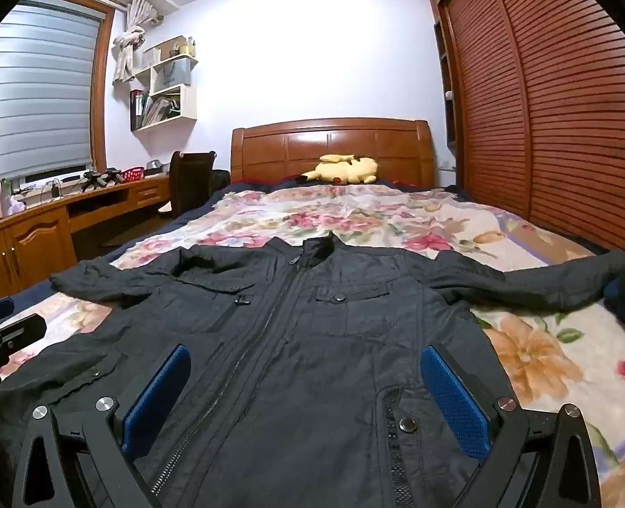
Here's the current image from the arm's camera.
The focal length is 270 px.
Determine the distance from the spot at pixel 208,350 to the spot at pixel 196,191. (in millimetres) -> 1309
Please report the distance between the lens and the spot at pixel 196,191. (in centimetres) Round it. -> 139
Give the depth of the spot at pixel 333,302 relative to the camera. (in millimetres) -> 384
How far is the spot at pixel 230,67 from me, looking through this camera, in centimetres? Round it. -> 166
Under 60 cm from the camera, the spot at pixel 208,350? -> yes
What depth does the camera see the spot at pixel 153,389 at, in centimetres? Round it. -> 7
